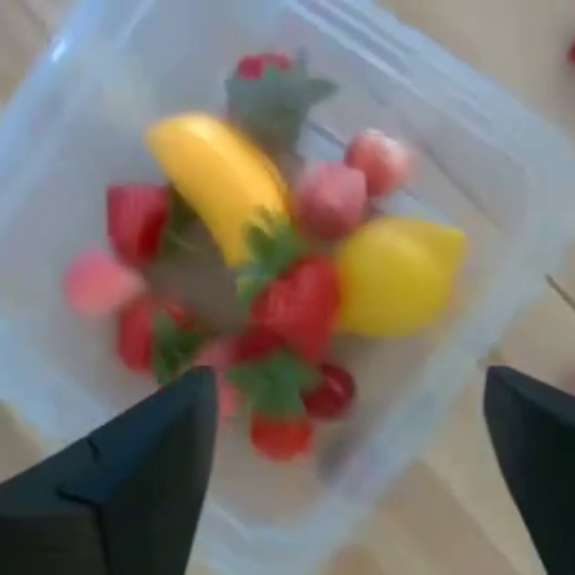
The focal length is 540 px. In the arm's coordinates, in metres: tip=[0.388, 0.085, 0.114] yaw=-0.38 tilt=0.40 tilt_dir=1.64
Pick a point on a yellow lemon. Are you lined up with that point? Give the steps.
Yellow lemon: pixel (396, 278)
Spot straight below the gripper: (393, 343)
Gap right in the picture ≈ 0.002 m
Gap up in the picture ≈ 0.027 m
Picture right, in the arm's axes = (cos(yaw), sin(yaw)) = (cos(-0.38), sin(-0.38)) = (0.929, -0.371)
Picture up, in the arm's axes = (-sin(yaw), cos(yaw)) = (0.371, 0.929)
Move = gap right · picture right + gap up · picture up = 0.002 · (0.929, -0.371) + 0.027 · (0.371, 0.929) = (0.012, 0.024) m
Target = tip + move = (0.388, 0.085) + (0.012, 0.024) = (0.400, 0.109) m
Distance to move = √(0.012² + 0.024²) = 0.027 m
Lined up (within 0.02 m)? 0.027 ≥ 0.02, so no
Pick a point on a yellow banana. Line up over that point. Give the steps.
Yellow banana: pixel (215, 176)
Spot straight below the gripper: (393, 343)
Gap right in the picture ≈ -0.066 m
Gap up in the picture ≈ 0.065 m
Picture right, in the arm's axes = (cos(yaw), sin(yaw)) = (cos(-0.38), sin(-0.38)) = (0.929, -0.371)
Picture up, in the arm's axes = (-sin(yaw), cos(yaw)) = (0.371, 0.929)
Move = gap right · picture right + gap up · picture up = -0.066 · (0.929, -0.371) + 0.065 · (0.371, 0.929) = (-0.037, 0.085) m
Target = tip + move = (0.388, 0.085) + (-0.037, 0.085) = (0.351, 0.170) m
Distance to move = √((-0.037)² + 0.085²) = 0.093 m
Already lined up (within 0.02 m)? 0.093 ≥ 0.02, so no
